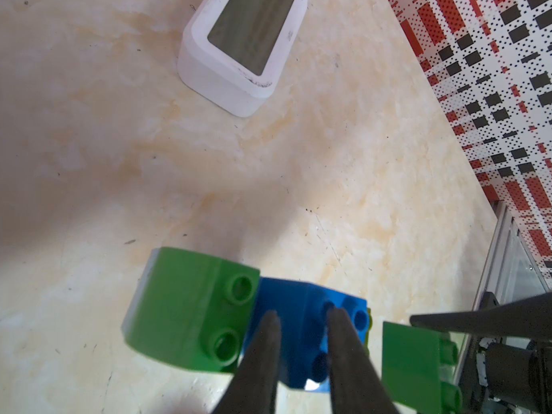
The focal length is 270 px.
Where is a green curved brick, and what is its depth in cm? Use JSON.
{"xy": [186, 320], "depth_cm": 8.5}
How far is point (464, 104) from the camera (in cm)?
50.9
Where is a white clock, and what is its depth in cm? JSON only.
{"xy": [240, 33], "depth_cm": 21.3}
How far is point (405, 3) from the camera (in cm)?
48.6
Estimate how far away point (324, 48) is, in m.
0.34
